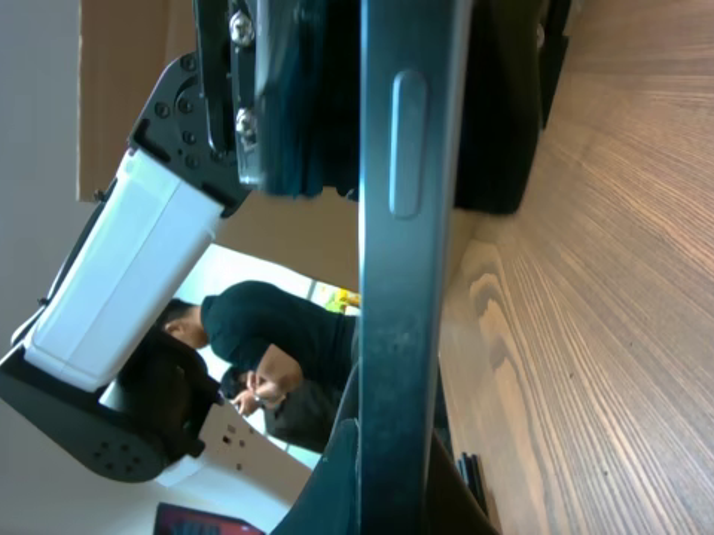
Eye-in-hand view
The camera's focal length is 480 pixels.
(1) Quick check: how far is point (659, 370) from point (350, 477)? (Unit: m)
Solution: around 0.360 m
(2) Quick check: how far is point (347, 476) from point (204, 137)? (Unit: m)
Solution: around 0.193 m
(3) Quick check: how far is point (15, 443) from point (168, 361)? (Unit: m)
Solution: around 3.809 m
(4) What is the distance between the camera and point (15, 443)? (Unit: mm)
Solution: around 3342 mm
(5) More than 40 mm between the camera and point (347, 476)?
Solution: yes
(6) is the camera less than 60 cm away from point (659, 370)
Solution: yes
